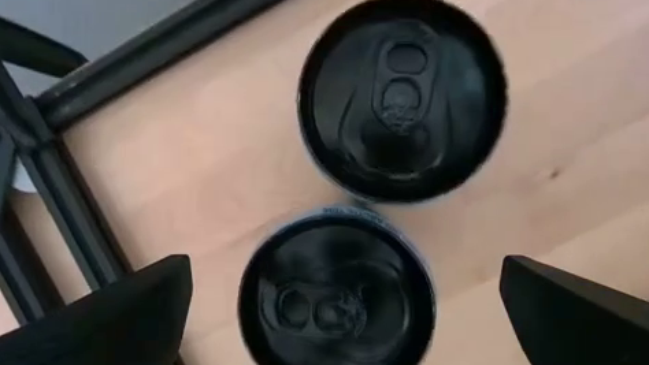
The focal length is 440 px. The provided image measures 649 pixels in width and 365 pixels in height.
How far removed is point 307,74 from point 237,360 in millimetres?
226

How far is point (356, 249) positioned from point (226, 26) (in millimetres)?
195

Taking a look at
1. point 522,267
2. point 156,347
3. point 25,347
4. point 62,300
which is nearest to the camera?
point 25,347

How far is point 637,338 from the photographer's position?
0.071 m

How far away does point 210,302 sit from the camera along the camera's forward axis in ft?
0.930

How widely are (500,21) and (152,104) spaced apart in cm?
21.6

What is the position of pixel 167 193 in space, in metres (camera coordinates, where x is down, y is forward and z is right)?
(0.007, 0.283, -0.101)

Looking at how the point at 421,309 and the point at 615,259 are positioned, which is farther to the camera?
the point at 615,259

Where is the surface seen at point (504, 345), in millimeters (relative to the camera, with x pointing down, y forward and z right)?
(100, 270, 110)

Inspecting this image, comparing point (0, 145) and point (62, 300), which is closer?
point (0, 145)

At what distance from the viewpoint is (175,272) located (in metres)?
0.093

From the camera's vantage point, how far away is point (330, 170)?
0.388ft

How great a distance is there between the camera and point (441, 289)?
271 millimetres

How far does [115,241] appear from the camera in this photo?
0.285 meters

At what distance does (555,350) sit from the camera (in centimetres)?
9.3

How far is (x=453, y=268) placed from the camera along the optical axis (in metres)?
0.270

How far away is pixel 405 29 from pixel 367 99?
20 millimetres
